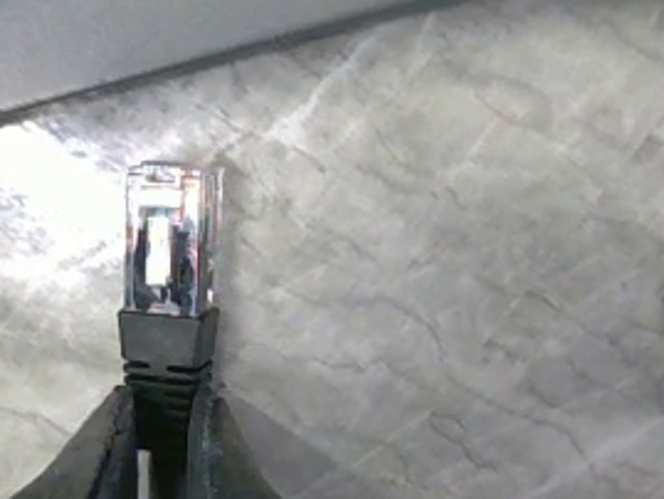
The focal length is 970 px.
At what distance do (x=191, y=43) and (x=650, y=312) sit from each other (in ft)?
0.259

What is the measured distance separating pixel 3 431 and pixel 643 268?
10.3cm

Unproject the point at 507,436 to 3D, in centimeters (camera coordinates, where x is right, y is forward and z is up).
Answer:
(2.7, 15.4, -2.9)

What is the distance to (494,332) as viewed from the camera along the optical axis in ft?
0.495

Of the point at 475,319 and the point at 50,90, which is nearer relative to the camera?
the point at 50,90

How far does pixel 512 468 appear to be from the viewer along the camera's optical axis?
15.5 centimetres

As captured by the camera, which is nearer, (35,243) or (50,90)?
(50,90)

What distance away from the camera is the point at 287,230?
14.9 cm

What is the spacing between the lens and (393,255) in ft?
0.489

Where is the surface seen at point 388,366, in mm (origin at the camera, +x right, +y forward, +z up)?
(8, 152, -18)

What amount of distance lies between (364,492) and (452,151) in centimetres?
5.5

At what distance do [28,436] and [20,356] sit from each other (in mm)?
14

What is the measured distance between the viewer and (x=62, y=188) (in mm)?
148

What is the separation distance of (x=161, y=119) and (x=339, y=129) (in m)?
0.027

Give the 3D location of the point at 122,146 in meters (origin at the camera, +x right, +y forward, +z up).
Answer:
(-0.032, 0.147, 0.016)

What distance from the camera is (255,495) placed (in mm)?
100

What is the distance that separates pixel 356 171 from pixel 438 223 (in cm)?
1.4

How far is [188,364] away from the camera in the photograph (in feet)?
0.465

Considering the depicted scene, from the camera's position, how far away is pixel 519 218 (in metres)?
0.148

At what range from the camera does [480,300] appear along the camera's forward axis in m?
0.150
